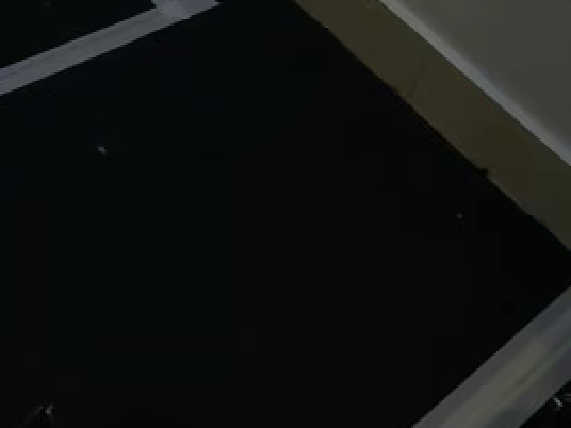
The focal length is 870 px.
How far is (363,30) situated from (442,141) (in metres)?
0.192

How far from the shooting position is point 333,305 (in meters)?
0.994

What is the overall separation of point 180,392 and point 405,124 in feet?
1.742

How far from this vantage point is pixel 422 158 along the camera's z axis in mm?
1184

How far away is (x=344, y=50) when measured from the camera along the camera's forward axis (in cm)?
128.0

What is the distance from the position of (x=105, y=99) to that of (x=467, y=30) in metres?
0.467

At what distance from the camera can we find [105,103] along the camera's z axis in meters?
1.090

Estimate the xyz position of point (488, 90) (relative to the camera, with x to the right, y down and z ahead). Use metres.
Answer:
(0.259, -0.156, 1.143)

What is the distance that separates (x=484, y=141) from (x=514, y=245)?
0.147 m

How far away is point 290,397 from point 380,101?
0.493 meters

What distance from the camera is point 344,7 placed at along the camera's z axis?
1.254 m

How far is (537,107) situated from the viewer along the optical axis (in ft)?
3.658

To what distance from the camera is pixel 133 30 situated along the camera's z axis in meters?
1.184

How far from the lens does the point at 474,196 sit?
1.167m

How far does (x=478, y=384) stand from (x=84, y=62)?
0.632 metres

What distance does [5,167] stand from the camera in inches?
38.94

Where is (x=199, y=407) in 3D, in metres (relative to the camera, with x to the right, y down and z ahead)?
(-0.089, 0.200, 0.873)

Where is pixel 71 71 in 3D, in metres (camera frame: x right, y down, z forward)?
(-0.274, -0.181, 1.106)
